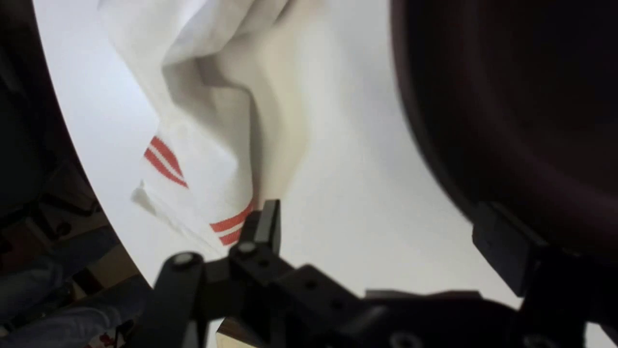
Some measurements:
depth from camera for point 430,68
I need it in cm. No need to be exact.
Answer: Approximately 19 centimeters.
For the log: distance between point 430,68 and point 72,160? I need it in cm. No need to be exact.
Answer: The distance is about 178 centimeters.
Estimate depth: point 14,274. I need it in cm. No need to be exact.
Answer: It's roughly 118 centimeters from the lens.
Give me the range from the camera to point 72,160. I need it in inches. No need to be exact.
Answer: It's roughly 62 inches from the lens.
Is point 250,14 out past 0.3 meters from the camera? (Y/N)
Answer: N
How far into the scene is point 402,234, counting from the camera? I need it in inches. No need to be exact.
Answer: Roughly 11 inches.
